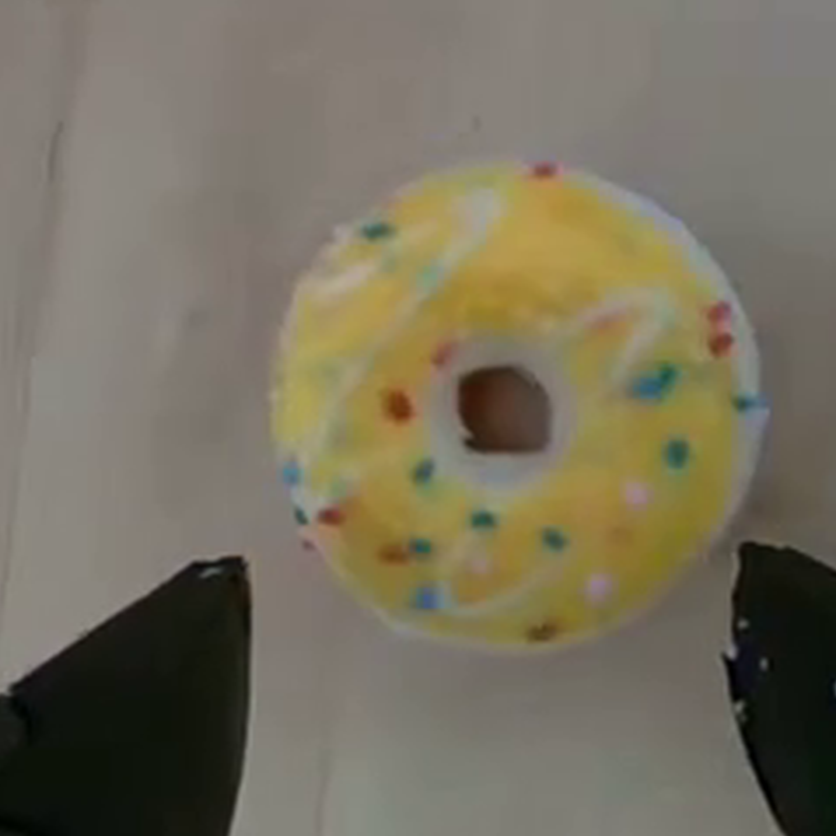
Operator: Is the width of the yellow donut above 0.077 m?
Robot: Nope.
